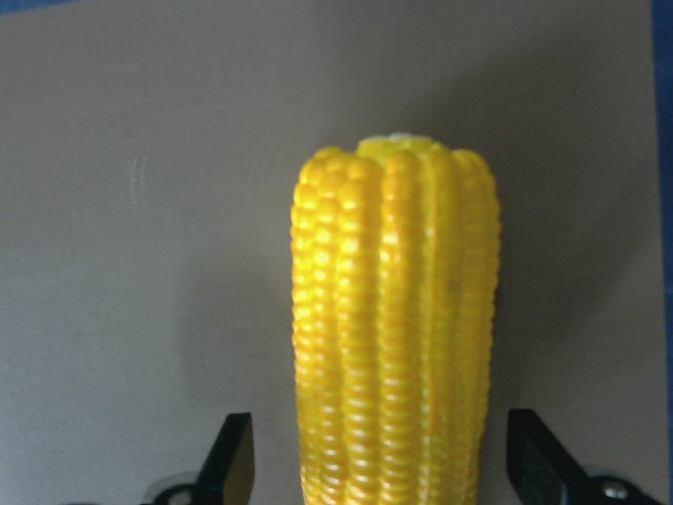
distance camera to the spot at pixel (13, 218) (cm): 14
distance camera to the spot at pixel (617, 224) (cm): 15
the spot at pixel (503, 267) observed depth (cm): 15
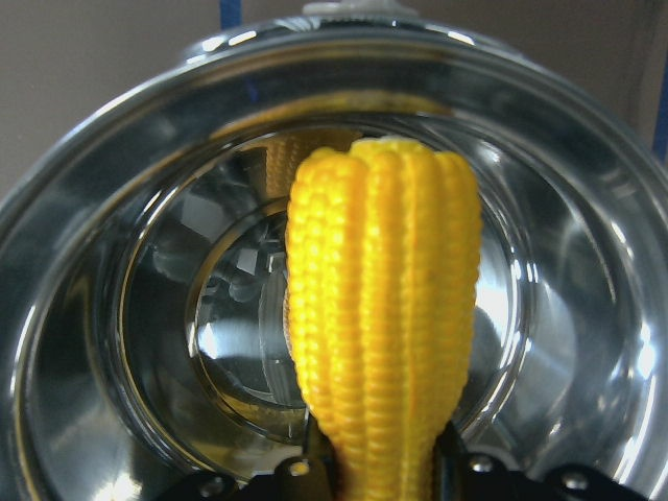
distance camera to the spot at pixel (544, 321) (cm): 22
distance camera to the spot at pixel (261, 475) (cm): 11
the spot at pixel (189, 309) observed depth (cm): 23
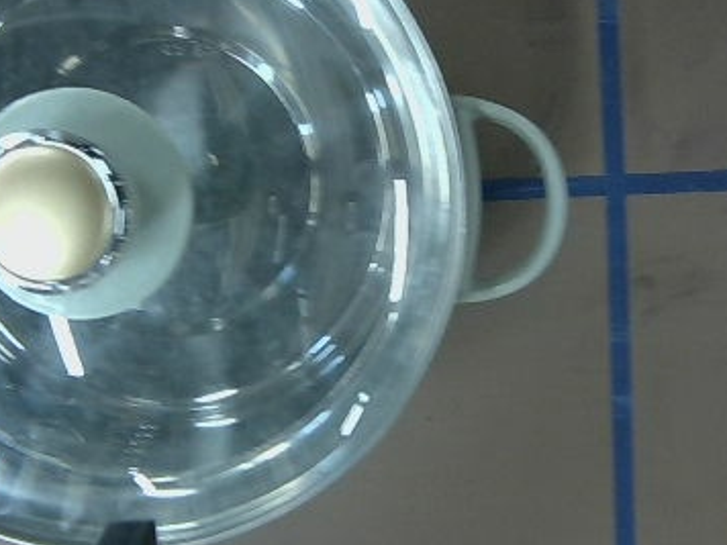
distance camera to the spot at pixel (646, 486) (cm): 47
distance camera to the spot at pixel (668, 341) (cm): 45
the spot at pixel (99, 280) observed depth (cm): 27
